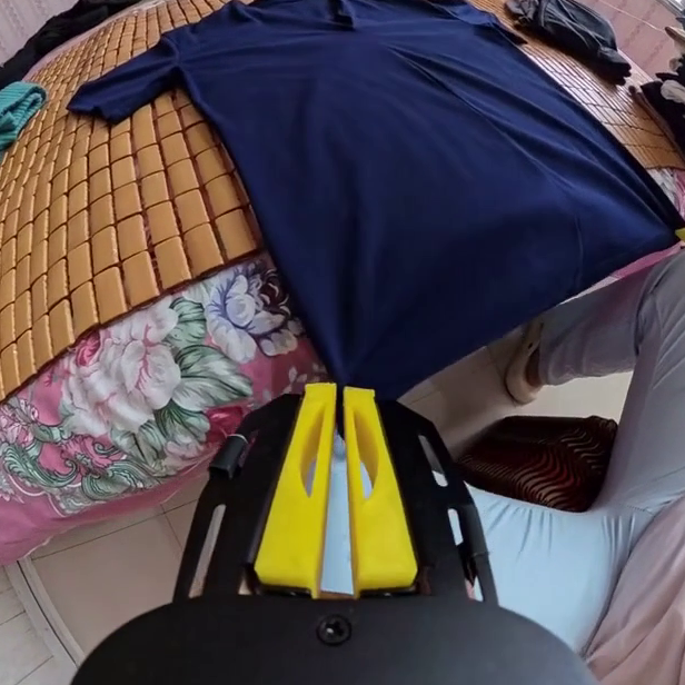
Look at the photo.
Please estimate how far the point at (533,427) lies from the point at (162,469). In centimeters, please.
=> 64.9 cm
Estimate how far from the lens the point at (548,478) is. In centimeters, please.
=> 38.7 cm
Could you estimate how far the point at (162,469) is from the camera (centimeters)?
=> 20.0 cm
